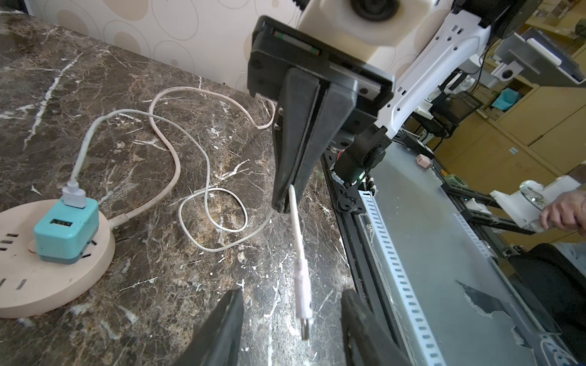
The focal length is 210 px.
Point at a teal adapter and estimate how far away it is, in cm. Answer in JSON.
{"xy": [66, 229], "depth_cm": 16.7}
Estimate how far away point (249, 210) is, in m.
0.348
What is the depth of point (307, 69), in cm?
12.9
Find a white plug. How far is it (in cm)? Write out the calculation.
Pixel: (74, 195)
Opposite edges: (74, 181), (74, 206)
Apparent span = 206 - 181 = 25 px
Actual span ≈ 2.2 cm
Distance from the camera = focal length · actual span / apparent span = 210 · 2.2 / 25 = 18.5 cm
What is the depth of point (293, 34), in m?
0.133
